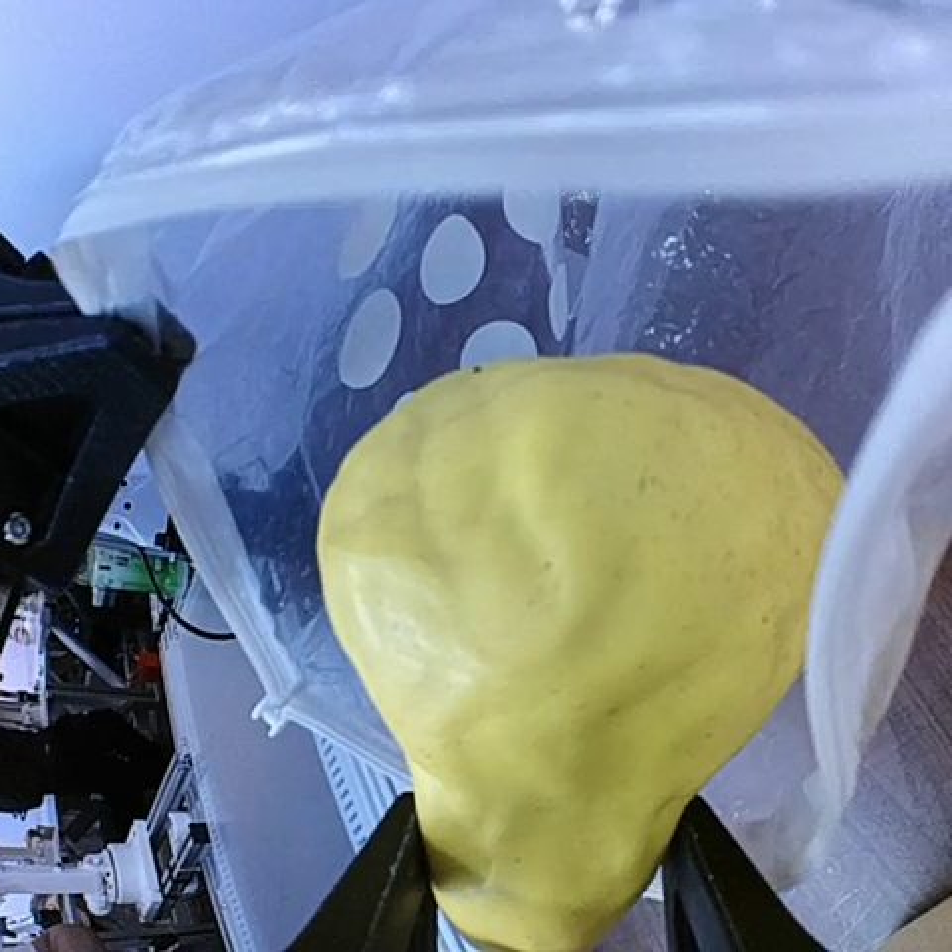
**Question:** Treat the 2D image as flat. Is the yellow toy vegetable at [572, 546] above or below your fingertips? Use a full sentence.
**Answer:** The yellow toy vegetable at [572, 546] appears above the fingertips in the 2D image.

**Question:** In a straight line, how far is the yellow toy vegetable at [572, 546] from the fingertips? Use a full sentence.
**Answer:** Measured from the fingertips, the yellow toy vegetable at [572, 546] is 2.1 inches away.

